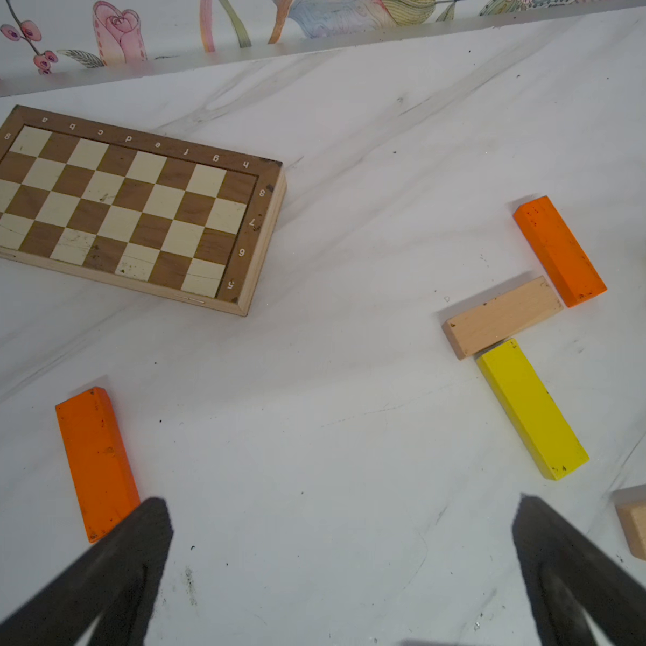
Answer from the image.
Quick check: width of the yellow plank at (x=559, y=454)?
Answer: 3.2 centimeters
